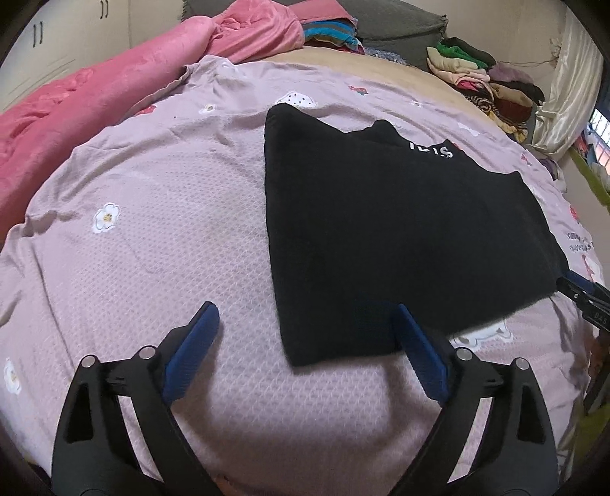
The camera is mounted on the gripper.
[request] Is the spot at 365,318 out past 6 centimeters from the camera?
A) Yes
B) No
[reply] A) Yes
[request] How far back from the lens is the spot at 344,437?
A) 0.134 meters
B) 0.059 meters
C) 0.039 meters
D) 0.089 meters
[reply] D) 0.089 meters
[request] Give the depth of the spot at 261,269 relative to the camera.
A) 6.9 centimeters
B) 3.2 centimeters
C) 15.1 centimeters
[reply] C) 15.1 centimeters
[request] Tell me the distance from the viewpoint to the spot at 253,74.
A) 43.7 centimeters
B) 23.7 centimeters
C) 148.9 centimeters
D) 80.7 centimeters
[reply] A) 43.7 centimeters
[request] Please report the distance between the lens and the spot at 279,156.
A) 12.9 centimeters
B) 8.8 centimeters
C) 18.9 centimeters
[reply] C) 18.9 centimeters
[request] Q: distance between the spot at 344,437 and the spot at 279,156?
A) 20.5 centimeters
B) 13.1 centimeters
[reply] A) 20.5 centimeters
